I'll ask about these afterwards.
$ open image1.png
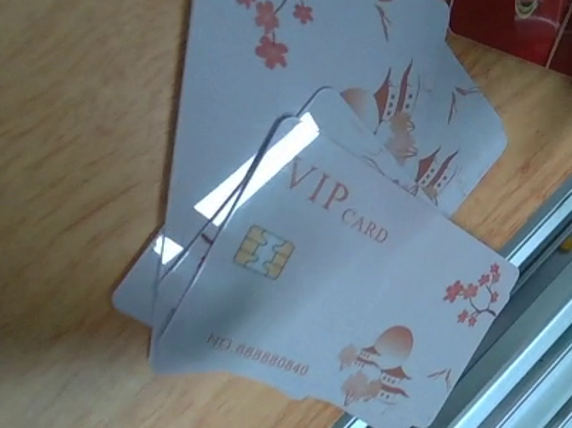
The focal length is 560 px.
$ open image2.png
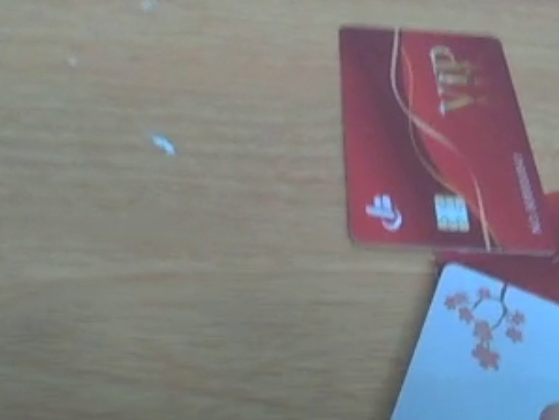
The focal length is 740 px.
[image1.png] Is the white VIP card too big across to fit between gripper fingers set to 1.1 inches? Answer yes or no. yes
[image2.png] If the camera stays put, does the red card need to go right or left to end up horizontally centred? left
